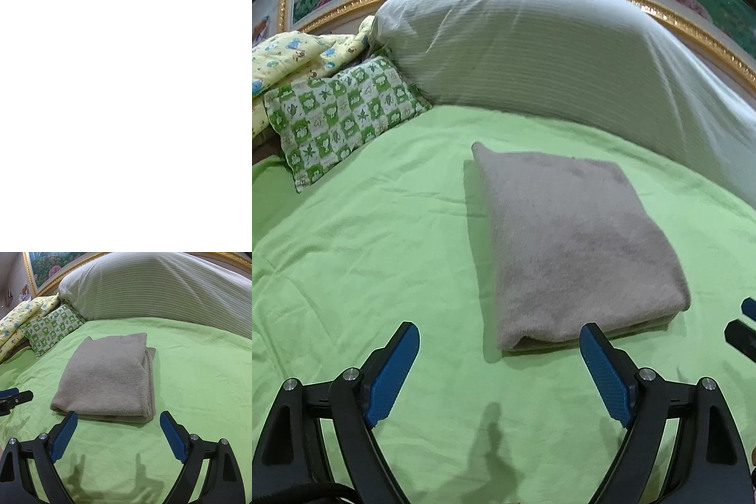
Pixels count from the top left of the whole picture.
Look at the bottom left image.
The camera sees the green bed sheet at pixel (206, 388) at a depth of 9.3 inches.
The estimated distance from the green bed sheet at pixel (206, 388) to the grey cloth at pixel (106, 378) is 9.2 inches.
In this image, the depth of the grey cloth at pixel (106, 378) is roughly 9.5 inches.
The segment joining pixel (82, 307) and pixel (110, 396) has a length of 22.0 inches.
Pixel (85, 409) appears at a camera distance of 8.5 inches.
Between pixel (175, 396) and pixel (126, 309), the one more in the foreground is pixel (175, 396).
